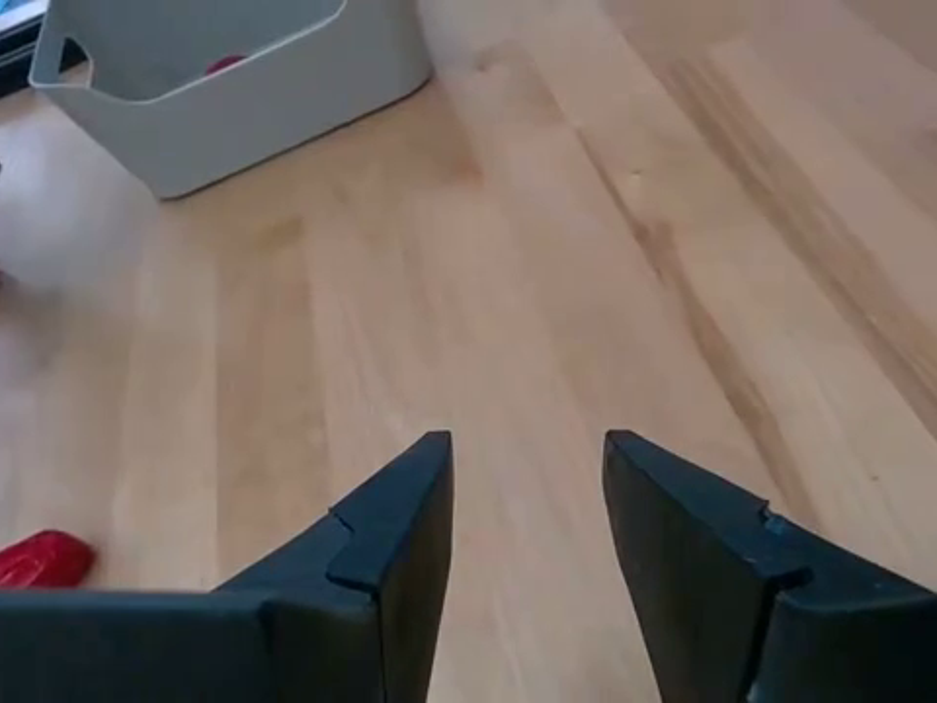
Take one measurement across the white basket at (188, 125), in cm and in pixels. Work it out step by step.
True size ≈ 16.7 cm
Edges: (51, 99), (399, 99)
Size in the image = 399 − 51 = 348 px
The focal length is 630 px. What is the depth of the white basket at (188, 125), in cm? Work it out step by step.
Distance = focal length × true size ÷ size in the image = 630 × 16.7 ÷ 348 = 30.2 cm
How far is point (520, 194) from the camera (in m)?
0.285
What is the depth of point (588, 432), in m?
0.214
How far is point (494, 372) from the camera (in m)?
0.238
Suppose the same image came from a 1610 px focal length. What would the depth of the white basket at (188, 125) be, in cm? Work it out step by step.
Distance = focal length × true size ÷ size in the image = 1610 × 16.7 ÷ 348 = 77.3 cm
